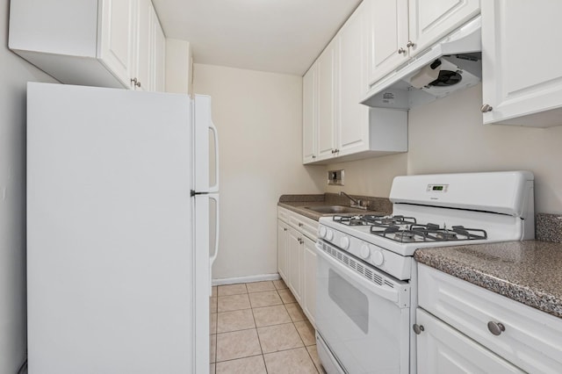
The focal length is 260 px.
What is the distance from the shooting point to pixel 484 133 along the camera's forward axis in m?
1.29

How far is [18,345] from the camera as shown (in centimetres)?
105

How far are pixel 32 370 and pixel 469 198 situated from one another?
75.2 inches

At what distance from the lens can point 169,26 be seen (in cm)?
217

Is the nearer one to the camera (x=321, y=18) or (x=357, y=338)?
(x=357, y=338)

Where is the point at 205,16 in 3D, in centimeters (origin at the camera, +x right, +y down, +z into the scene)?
(-59, -135, 205)

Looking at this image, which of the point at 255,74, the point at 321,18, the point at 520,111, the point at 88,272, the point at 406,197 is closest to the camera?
the point at 520,111

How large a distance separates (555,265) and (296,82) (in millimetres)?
2886

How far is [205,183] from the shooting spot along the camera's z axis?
1.15 meters

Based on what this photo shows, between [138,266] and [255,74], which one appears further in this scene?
[255,74]

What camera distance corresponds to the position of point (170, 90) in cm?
223

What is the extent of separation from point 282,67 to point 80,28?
219 centimetres

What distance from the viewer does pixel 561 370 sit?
1.74 feet

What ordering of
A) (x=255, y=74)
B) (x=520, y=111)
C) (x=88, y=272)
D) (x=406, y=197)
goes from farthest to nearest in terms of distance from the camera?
(x=255, y=74)
(x=406, y=197)
(x=88, y=272)
(x=520, y=111)

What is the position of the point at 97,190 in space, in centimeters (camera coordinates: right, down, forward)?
(-73, 2, 103)

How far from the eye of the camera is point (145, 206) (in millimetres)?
1067

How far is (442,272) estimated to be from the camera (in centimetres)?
80

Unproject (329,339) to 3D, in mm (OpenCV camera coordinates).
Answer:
(271, 847, 1445)

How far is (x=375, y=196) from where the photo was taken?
215 centimetres

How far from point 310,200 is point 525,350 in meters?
2.53

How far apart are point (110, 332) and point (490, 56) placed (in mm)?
1800

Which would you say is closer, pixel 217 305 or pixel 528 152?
pixel 528 152

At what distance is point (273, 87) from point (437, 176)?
222 centimetres
